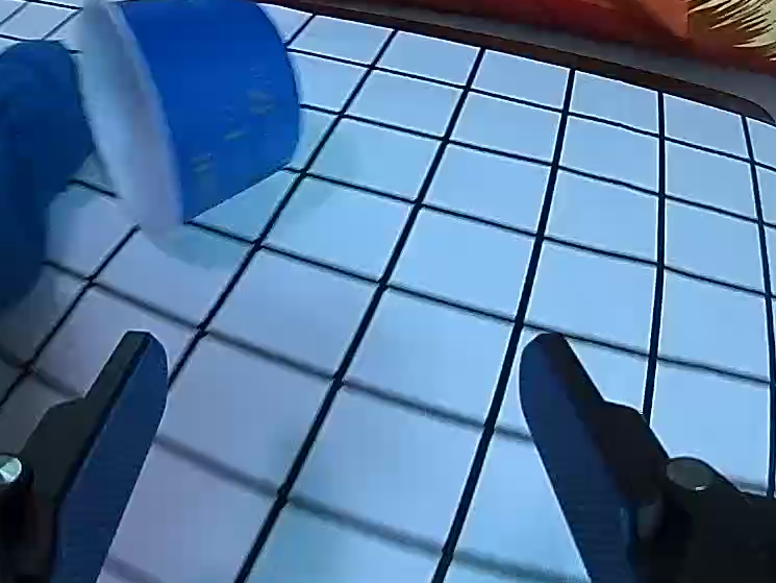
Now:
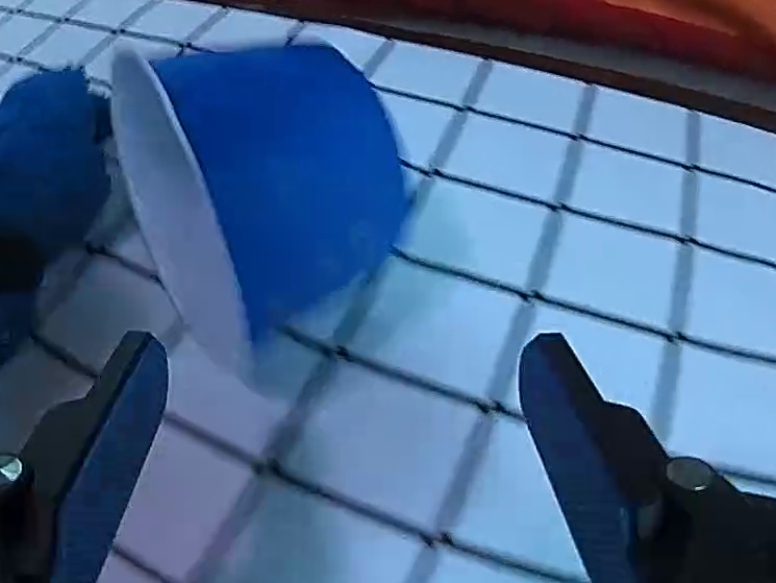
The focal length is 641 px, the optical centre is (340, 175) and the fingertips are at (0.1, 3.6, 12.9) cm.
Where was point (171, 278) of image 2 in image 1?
[125, 191]
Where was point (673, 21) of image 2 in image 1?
out of view
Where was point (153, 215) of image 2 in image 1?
[111, 141]
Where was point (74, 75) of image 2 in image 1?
[50, 43]
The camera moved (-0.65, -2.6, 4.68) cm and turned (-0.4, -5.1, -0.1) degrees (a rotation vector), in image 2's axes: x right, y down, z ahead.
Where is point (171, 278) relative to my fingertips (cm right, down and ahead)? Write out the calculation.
Same point in image 1: (125, 191)
Lens distortion: small
Corrected for the turn = (125, 191) rotated by (0.4, 5.1, 0.1) degrees = (187, 186)
Disparity in y = 186 - 278 = -92 px
Pixels from centre = 186 - 175 = 11 px
Depth = (focal length * move down - pixels from centre * move ahead) / disparity = (641 * (-2.6) - 11 * 4.68) / (-92) = (-1666.6 - 51.48) / (-92) = -1718.08 / (-92) = 18.7 cm
Right of the camera ≈ -5.1 cm
Down from the camera ≈ 3.1 cm
Offset = (right, down, depth) - fingertips = (-5.1, 3.1, 18.7) - (0.1, 3.6, 12.9) = (-5.2, -0.5, 5.8) cm
Is that point where the fingertips would close? no
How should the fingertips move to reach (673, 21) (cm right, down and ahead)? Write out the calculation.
Same point in image 1: out of view, so can't triangulate
Depth ≈ 24.9 cm
Right of the camera ≈ 14.7 cm
Down from the camera ≈ -6.8 cm
Offset = (right, down, depth) - fingertips = (14.7, -6.8, 24.9) - (0.1, 3.6, 12.9) = (14.6, -10.4, 12.0) cm
Is that point where the fingertips would close? no
